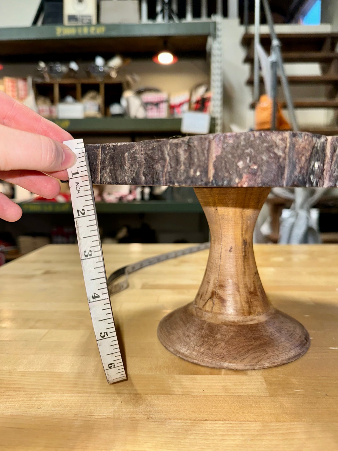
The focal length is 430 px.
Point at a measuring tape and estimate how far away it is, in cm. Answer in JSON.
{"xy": [98, 264], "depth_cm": 27.0}
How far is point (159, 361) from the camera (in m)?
0.287
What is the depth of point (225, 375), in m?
0.278
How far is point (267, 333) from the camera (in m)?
0.294
